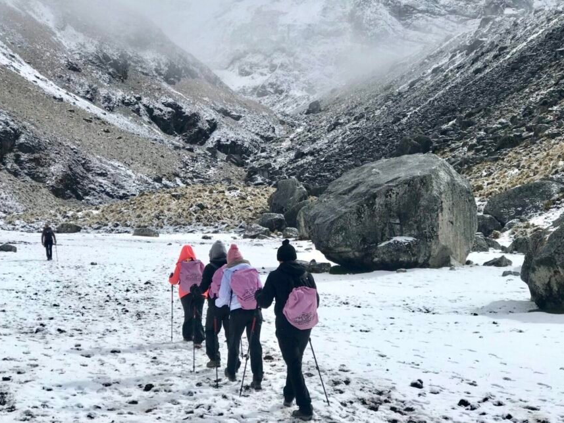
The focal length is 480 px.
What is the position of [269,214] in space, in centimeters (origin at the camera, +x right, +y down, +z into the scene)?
(-101, 21, 3883)

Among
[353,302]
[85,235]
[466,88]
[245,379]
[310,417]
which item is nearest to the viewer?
[310,417]

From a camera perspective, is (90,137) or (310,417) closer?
(310,417)

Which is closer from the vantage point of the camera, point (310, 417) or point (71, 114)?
point (310, 417)

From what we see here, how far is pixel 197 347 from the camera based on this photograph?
955cm

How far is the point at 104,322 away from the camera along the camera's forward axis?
36.3 ft

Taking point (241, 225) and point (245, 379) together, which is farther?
point (241, 225)

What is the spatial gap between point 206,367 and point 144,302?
5.84m

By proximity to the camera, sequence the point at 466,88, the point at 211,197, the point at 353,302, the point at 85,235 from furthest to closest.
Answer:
the point at 466,88 → the point at 211,197 → the point at 85,235 → the point at 353,302

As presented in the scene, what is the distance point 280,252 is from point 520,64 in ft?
218

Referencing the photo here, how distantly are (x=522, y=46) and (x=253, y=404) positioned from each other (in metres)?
74.6

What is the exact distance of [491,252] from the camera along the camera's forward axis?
22.4m

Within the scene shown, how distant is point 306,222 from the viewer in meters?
20.6

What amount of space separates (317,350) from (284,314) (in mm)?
3157

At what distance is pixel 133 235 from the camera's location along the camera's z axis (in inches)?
1466

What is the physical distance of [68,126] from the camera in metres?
69.8

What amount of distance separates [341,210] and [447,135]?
1636 inches

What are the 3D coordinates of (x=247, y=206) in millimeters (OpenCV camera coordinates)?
(-3331, -511, 46850)

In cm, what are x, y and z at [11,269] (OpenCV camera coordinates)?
(-1008, 216, 1801)

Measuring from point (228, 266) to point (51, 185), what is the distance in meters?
58.2

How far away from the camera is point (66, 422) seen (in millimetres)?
5769

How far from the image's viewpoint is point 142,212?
45420 mm

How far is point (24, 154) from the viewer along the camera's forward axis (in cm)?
5996
